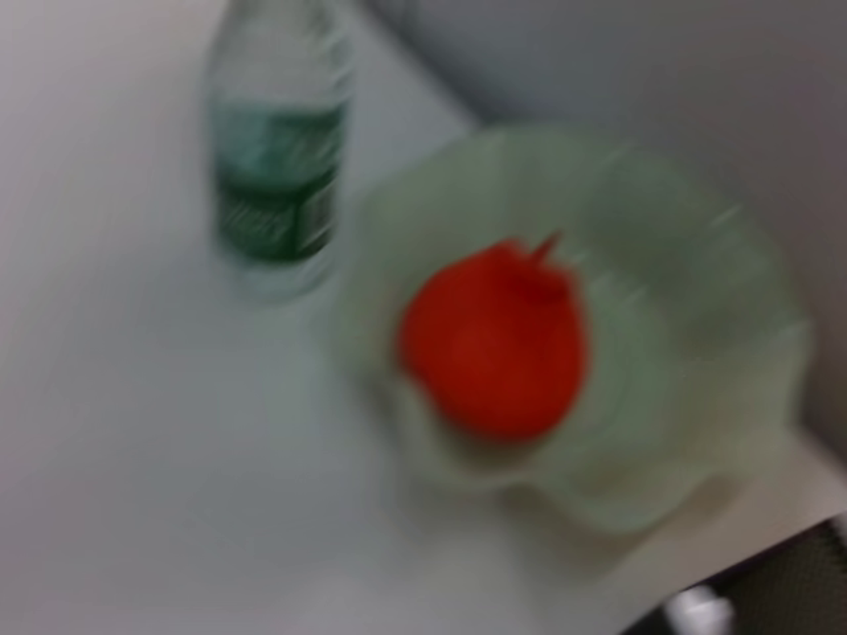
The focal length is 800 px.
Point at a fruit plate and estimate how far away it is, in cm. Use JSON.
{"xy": [702, 332], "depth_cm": 40.8}
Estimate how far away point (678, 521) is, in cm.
37.2
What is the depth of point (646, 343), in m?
0.421
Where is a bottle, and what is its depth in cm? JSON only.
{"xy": [277, 159], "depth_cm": 32.9}
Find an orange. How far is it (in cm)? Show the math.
Location: (492, 343)
Endpoints: (461, 259), (536, 438)
Size in the image = sqrt((536 - 461)**2 + (438 - 259)**2) = 194 px
True size ~ 8.6 cm
Depth = focal length * true size / size in the image = 800 * 8.6 / 194 = 35.5 cm
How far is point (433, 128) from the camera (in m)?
0.491
